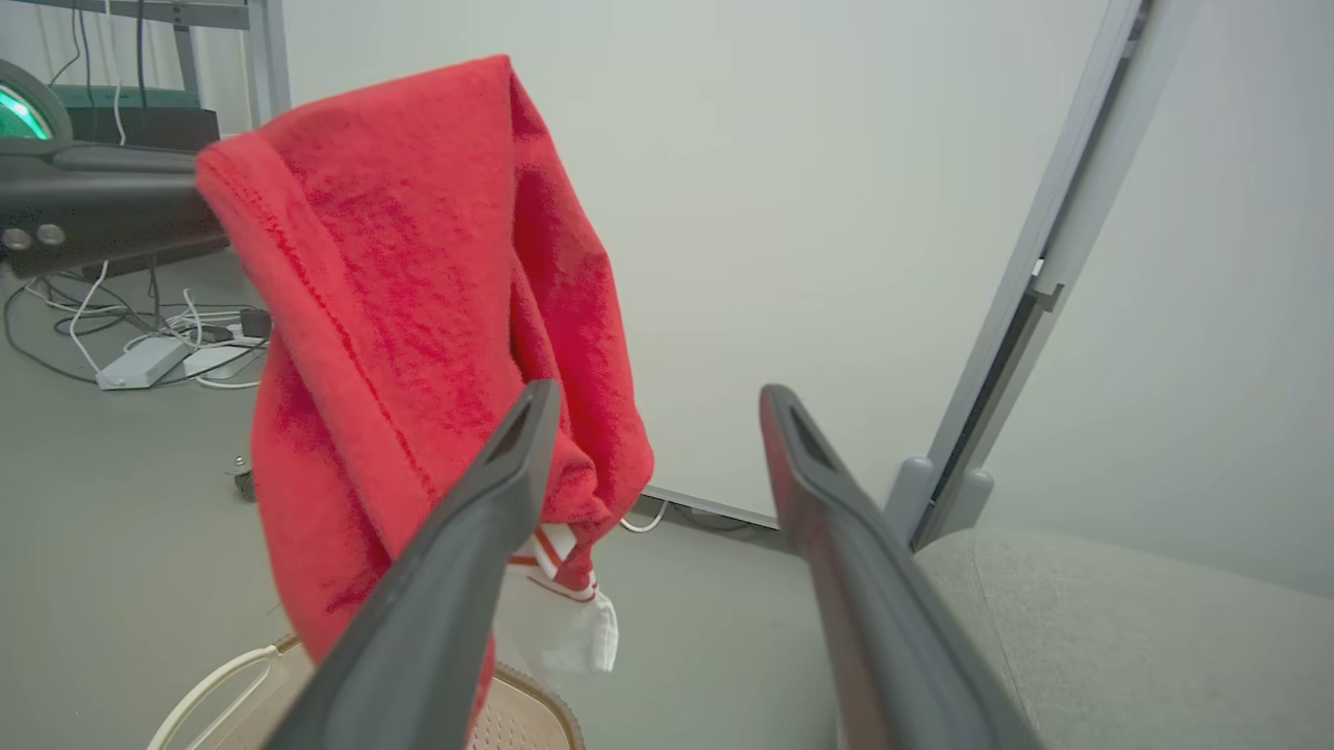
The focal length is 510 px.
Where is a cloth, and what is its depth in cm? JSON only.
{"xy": [391, 199], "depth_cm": 13.0}
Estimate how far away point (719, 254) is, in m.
0.644
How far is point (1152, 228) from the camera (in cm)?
52.2
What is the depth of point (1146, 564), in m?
0.380
